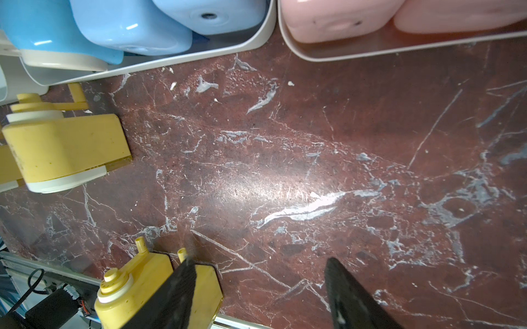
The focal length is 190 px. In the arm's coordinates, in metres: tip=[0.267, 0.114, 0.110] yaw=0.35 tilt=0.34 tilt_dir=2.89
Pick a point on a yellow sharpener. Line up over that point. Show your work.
Yellow sharpener: pixel (66, 151)
Where the gripper would land: (288, 187)
Error right in the picture ≈ -0.209 m
Error up in the picture ≈ 0.034 m
Picture right, in the arm's axes = (cos(yaw), sin(yaw)) = (cos(0.35), sin(0.35)) = (0.939, 0.343)
Picture up, in the arm's axes = (-sin(yaw), cos(yaw)) = (-0.343, 0.939)
Move = error right * picture right + error up * picture up = -0.209 * (0.939, 0.343) + 0.034 * (-0.343, 0.939) = (-0.208, -0.040) m
Target = tip + move = (0.267, 0.114) + (-0.208, -0.040) = (0.059, 0.074) m
Distance to move = sqrt((-0.208)^2 + (-0.040)^2) = 0.212 m
Lined up before the move (within 0.02 m)? 0.212 >= 0.02, so no
